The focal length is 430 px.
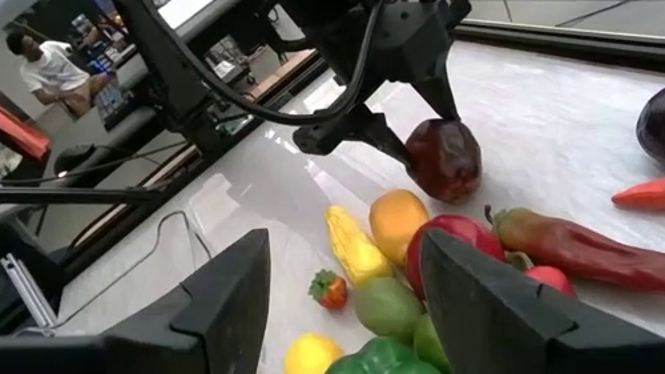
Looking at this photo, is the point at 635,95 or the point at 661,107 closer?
the point at 661,107

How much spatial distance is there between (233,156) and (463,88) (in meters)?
0.40

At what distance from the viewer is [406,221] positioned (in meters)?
0.37

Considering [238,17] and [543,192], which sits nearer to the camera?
[543,192]

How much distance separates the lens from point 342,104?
32.7cm

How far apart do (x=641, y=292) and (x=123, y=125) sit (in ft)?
3.65

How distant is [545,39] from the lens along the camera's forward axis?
501 mm

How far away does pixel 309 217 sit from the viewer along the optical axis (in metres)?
0.52

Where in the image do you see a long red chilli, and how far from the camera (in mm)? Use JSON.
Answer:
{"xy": [599, 253], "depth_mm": 288}

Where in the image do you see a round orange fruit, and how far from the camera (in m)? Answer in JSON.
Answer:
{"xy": [398, 220], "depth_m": 0.377}

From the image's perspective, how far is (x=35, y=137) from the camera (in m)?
4.14

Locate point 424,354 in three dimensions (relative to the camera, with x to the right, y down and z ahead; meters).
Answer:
(0.059, 0.109, 0.287)

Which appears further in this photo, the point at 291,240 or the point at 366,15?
the point at 291,240

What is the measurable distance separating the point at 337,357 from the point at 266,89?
63.0 cm

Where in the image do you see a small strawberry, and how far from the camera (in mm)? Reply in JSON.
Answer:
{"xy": [329, 288], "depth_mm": 389}

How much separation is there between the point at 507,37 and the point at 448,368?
1.428ft

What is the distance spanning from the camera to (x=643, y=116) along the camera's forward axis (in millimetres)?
333

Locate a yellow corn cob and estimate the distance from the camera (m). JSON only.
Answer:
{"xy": [354, 246], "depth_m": 0.390}

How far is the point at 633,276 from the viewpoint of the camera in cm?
27.2

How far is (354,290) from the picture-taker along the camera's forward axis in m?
0.40

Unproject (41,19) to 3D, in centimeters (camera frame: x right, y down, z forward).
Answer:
(-290.2, -167.2, 407.8)
